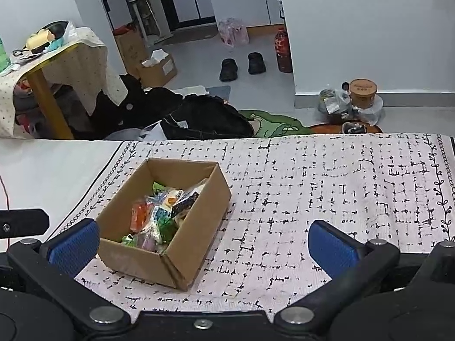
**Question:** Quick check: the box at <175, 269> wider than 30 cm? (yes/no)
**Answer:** No.

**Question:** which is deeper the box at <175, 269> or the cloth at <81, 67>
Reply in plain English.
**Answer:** The cloth is deeper.

